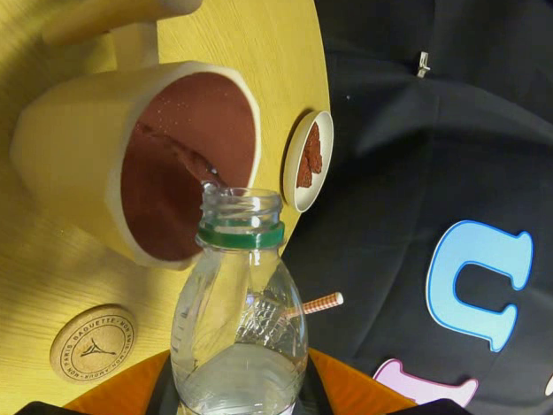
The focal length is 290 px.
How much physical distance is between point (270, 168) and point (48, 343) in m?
0.375

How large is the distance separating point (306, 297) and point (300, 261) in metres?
0.095

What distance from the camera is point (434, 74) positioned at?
0.770 m

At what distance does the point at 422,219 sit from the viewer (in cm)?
63.7

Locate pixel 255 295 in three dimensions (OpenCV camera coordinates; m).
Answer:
(-0.007, 0.035, 0.096)

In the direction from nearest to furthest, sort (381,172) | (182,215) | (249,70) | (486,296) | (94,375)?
1. (182,215)
2. (94,375)
3. (249,70)
4. (486,296)
5. (381,172)

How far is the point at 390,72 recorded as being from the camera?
2.680ft

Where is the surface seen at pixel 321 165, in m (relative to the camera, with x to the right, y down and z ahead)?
(0.094, -0.099, 0.587)

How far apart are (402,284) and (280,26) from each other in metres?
0.605

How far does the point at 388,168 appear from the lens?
28.63 inches

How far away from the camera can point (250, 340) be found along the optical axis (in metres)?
0.093

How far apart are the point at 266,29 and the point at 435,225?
584 millimetres

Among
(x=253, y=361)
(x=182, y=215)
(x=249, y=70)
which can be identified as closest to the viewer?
(x=253, y=361)

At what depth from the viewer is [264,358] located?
0.094m

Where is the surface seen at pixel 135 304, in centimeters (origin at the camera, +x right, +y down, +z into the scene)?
(-12.6, 10.0, 22.5)

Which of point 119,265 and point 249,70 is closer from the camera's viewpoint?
point 119,265

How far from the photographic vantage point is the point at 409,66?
79.0 cm

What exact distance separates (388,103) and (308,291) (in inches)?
27.21

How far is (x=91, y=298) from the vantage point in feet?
0.574

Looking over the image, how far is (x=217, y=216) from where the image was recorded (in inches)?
3.78

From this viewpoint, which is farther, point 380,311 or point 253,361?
point 380,311

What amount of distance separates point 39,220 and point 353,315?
0.584 metres

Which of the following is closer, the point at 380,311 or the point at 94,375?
the point at 94,375
